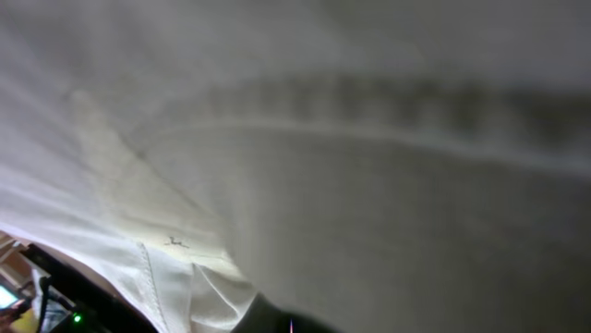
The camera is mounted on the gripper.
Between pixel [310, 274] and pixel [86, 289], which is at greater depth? pixel [86, 289]
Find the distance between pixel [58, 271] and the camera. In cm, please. 44.6 centimeters
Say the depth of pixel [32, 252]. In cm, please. 48.1 centimeters
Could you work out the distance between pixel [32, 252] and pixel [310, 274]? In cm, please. 57.5 centimeters
